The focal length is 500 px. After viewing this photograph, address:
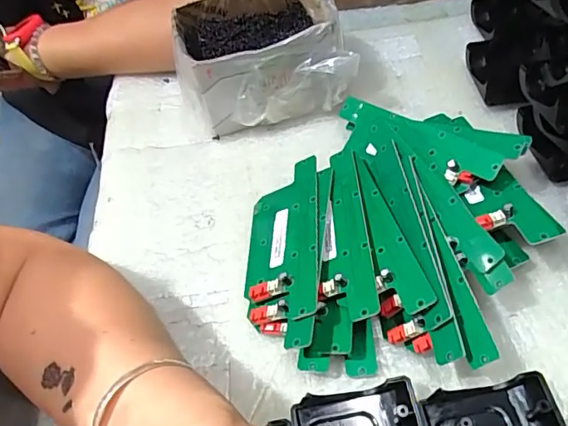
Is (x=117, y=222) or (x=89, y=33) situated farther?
(x=89, y=33)

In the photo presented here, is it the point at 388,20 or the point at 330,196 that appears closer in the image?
the point at 330,196

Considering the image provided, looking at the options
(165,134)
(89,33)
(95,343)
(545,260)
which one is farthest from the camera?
(89,33)

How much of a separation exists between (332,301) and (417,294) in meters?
0.052

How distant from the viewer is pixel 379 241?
1.043 ft

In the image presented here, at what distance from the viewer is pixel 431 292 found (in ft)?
0.919

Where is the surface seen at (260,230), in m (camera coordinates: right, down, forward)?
(-0.017, 0.012, 0.357)

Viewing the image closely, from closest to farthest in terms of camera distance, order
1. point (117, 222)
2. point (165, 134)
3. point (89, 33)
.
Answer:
point (117, 222), point (165, 134), point (89, 33)

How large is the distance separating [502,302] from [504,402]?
6.4cm

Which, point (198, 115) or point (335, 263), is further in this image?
point (198, 115)

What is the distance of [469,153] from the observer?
337 millimetres

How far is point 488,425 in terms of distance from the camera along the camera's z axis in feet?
0.904

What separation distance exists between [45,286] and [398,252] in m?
0.206

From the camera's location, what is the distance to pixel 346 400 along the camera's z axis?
288 millimetres

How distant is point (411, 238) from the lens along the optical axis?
306mm

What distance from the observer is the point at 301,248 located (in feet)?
1.068

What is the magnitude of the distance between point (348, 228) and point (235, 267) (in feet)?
0.286

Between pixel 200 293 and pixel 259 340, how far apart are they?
56mm

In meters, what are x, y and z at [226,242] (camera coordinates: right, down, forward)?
(-0.042, 0.021, 0.371)

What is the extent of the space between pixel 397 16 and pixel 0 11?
47.5cm

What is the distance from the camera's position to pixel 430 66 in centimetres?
46.1

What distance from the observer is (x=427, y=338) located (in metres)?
0.292

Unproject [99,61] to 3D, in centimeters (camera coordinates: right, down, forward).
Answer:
(-18.0, -14.8, 49.2)
